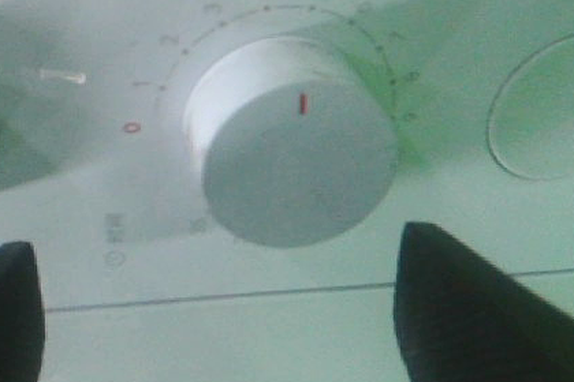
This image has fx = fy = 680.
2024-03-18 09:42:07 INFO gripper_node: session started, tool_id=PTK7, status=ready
> Does the dial knob at (290, 142) appear on the left or right relative to the tool tip? Answer in JSON.
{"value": "right"}
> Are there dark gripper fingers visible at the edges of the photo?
Yes, a dark finger shows at the lower left and another at the lower right.
> Say the move that gets the fingers lined up with the round button at (563, 104). Answer in centimeters. Answer in JSON. Positive means right and up.
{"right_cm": 7.3, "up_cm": 2.2}
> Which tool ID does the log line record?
PTK7
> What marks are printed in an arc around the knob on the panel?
Small dots and faint numbers are printed in an arc around the knob.
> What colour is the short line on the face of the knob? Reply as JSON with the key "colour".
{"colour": "red"}
> Would moving the gripper 6.3 cm in its pointing direction leave it still before the round button at (563, 104)? Answer in JSON.
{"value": false}
> Give the depth of the dial knob at (290, 142) relative to the camera. Answer in centimeters. Answer in JSON.
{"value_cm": 11.9}
